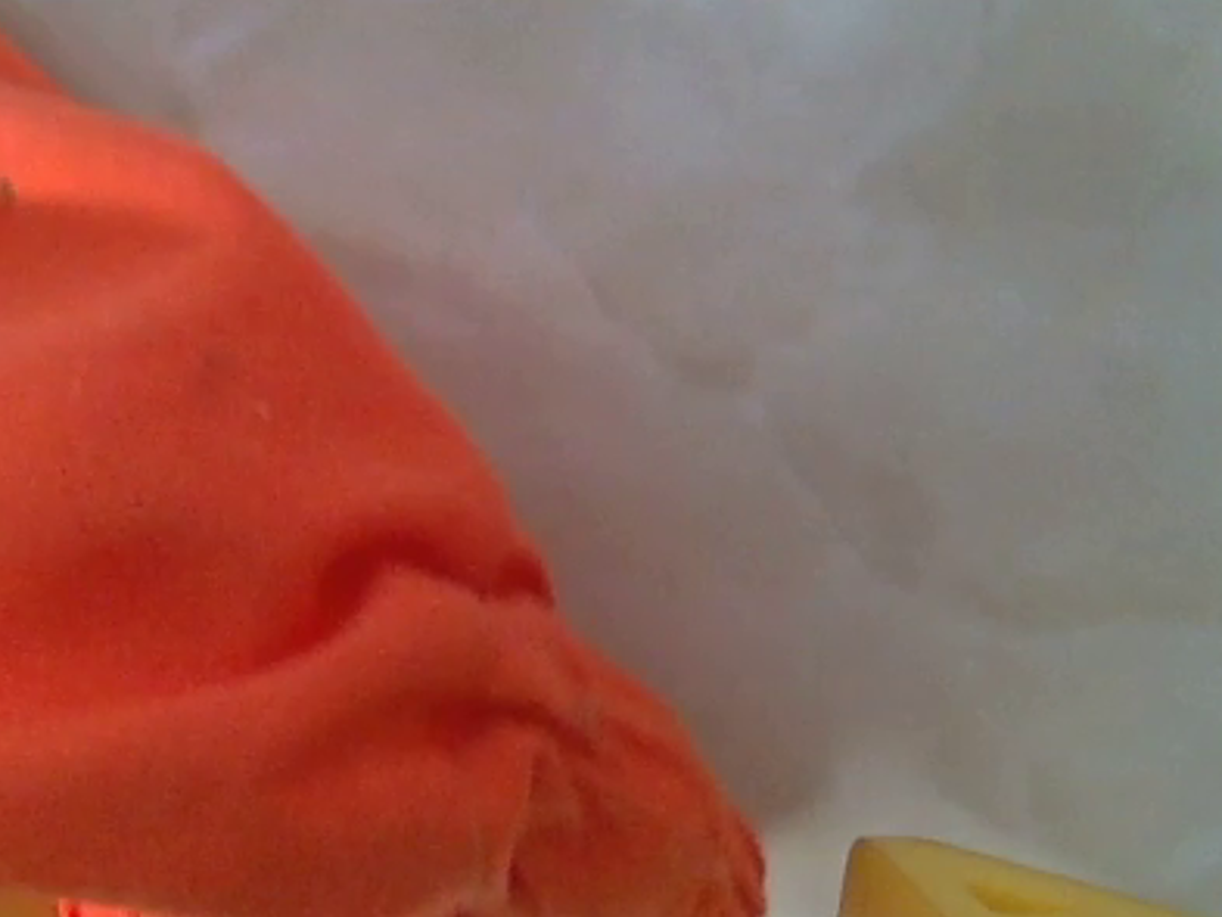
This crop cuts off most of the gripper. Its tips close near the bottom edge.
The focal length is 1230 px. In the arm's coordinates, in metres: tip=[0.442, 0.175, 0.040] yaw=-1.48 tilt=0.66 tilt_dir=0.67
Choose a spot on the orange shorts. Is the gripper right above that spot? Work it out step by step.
Orange shorts: at (69, 585)
Where the gripper would land: (450, 901)
Gap right in the picture ≈ -0.018 m
Gap up in the picture ≈ 0.025 m
Picture right, in the arm's axes = (cos(yaw), sin(yaw)) = (cos(-1.48), sin(-1.48)) = (0.091, -0.996)
Picture up, in the arm's axes = (-sin(yaw), cos(yaw)) = (0.996, 0.091)
Move = gap right * picture right + gap up * picture up = -0.018 * (0.091, -0.996) + 0.025 * (0.996, 0.091) = (0.023, 0.020) m
New position = tip + move = (0.442, 0.175) + (0.023, 0.020) = (0.465, 0.195) m
Distance to move = sqrt(0.023^2 + 0.020^2) = 0.030 m
Lined up (within 0.02 m)? 0.030 >= 0.02, so no
